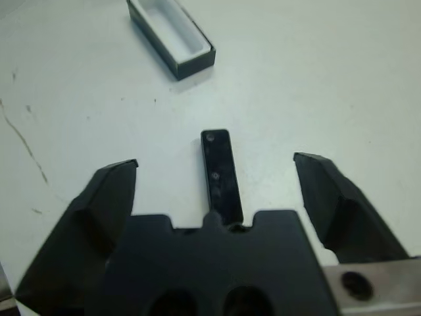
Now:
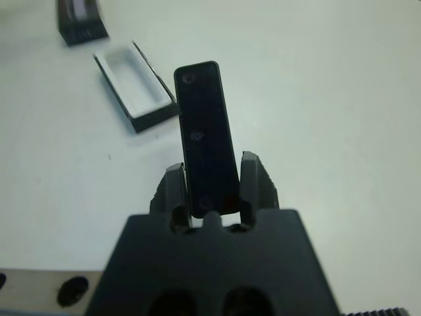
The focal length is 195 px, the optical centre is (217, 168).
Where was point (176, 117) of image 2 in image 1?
[211, 67]
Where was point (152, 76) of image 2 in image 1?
[188, 23]
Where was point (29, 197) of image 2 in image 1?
[86, 136]
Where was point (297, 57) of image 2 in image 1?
[315, 16]
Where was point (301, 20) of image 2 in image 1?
out of view
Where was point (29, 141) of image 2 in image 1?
[72, 84]
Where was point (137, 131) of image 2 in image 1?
[178, 79]
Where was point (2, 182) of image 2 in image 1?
[52, 122]
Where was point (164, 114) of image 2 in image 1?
[201, 63]
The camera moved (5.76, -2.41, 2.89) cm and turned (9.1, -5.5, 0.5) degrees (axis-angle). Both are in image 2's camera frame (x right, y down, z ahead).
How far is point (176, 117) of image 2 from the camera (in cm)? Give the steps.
In image 1: (211, 67)
Lens distortion: small
Corrected for the turn = (211, 67) rotated by (-9.1, 5.5, -0.5) degrees = (229, 103)
Shift in x = 229 - 176 = 53 px
Pixels from centre = 229 - 217 = 12 px
Depth = (focal length * move right - pixels from centre * move ahead) / shift = (195 * 5.76 - 12 * 2.89) / 53 = (1123.2 - 34.68) / 53 = 1088.52 / 53 = 20.5 cm
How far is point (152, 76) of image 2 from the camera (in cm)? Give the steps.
In image 1: (188, 23)
Lens distortion: small
Corrected for the turn = (188, 23) rotated by (-9.1, 5.5, -0.5) degrees = (208, 68)
Shift in x = 208 - 152 = 56 px
Pixels from centre = 208 - 217 = -9 px
Depth = (focal length * move right - pixels from centre * move ahead) / shift = (195 * 5.76 - (-9) * 2.89) / 56 = (1123.2 - (-26.01)) / 56 = 1149.21 / 56 = 20.5 cm
